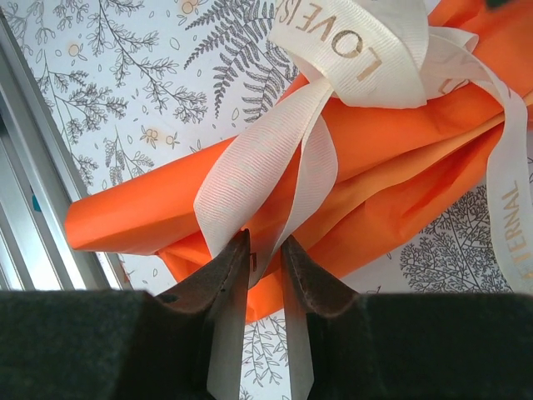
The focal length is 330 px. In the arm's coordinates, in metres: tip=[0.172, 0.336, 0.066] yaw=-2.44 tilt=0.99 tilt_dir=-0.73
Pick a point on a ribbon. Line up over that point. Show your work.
Ribbon: at (369, 53)
Where the gripper would land: (264, 240)
Offset right in the image ≈ 0.045 m
Offset up in the image ≈ 0.059 m
Image right, in the arm's axes = (cos(yaw), sin(yaw)) = (cos(-2.44), sin(-2.44)) = (-0.764, -0.645)
Image up, in the arm's axes = (-sin(yaw), cos(yaw)) = (0.645, -0.764)
Move = offset right × image right + offset up × image up = 0.045 × (-0.764, -0.645) + 0.059 × (0.645, -0.764) = (0.004, -0.074) m
Target = tip + move = (0.172, 0.336) + (0.004, -0.074) = (0.176, 0.262) m
Distance to move = √(0.004² + (-0.074)²) = 0.074 m
Lined up before the move (within 0.02 m)? 0.074 ≥ 0.02, so no
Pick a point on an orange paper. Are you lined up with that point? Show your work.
Orange paper: at (410, 162)
Where the gripper would land: (264, 240)
Offset right in the image ≈ 0.063 m
Offset up in the image ≈ 0.032 m
Image right, in the arm's axes = (cos(yaw), sin(yaw)) = (cos(-2.44), sin(-2.44)) = (-0.764, -0.645)
Image up, in the arm's axes = (-sin(yaw), cos(yaw)) = (0.645, -0.764)
Move = offset right × image right + offset up × image up = 0.063 × (-0.764, -0.645) + 0.032 × (0.645, -0.764) = (-0.027, -0.065) m
Target = tip + move = (0.172, 0.336) + (-0.027, -0.065) = (0.145, 0.271) m
Distance to move = √((-0.027)² + (-0.065)²) = 0.070 m
Lined up (within 0.02 m)? 0.070 ≥ 0.02, so no
